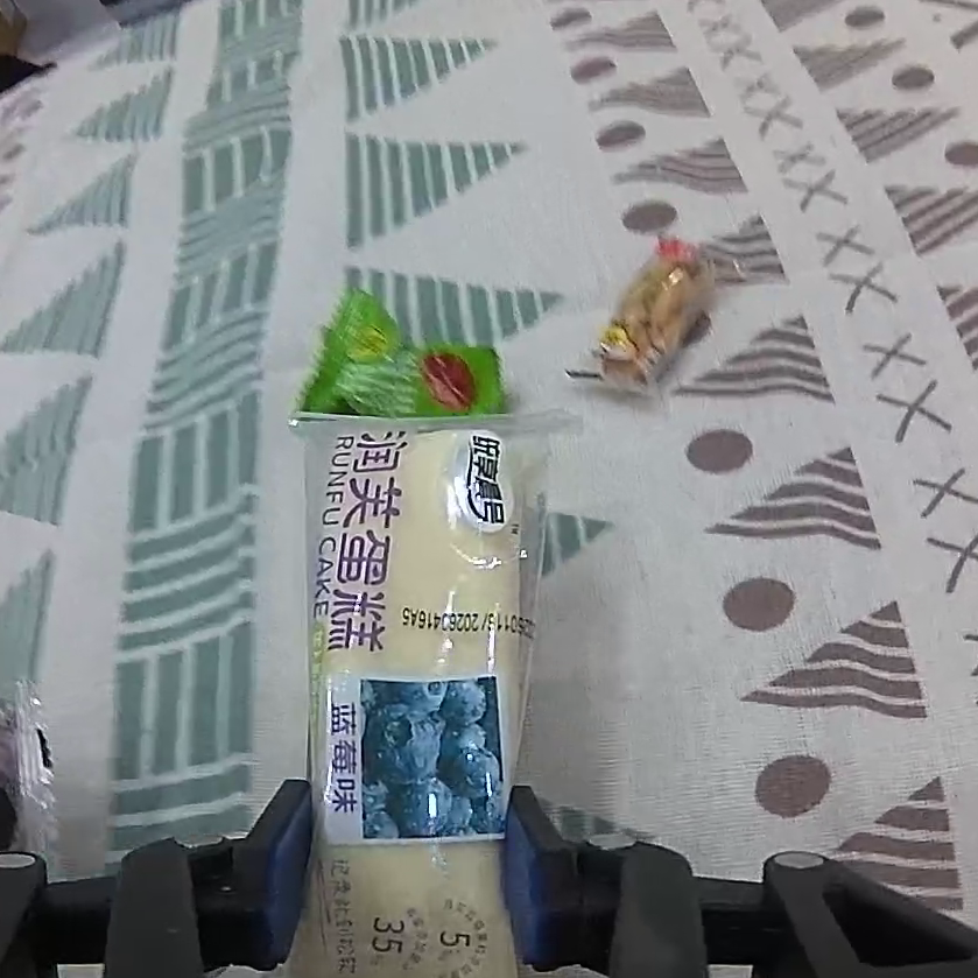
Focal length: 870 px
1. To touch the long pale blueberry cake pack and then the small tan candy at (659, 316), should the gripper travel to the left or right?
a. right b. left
a
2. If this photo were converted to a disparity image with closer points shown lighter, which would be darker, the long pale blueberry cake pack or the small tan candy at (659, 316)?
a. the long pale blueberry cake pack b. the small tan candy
b
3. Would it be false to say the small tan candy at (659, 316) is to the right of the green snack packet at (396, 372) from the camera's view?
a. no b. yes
a
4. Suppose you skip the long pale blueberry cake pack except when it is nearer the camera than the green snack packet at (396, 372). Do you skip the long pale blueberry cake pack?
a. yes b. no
b
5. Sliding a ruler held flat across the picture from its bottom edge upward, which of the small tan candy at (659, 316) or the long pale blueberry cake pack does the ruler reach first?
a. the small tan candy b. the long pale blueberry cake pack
b
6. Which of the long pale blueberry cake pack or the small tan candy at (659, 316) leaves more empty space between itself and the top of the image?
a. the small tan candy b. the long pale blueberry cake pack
b
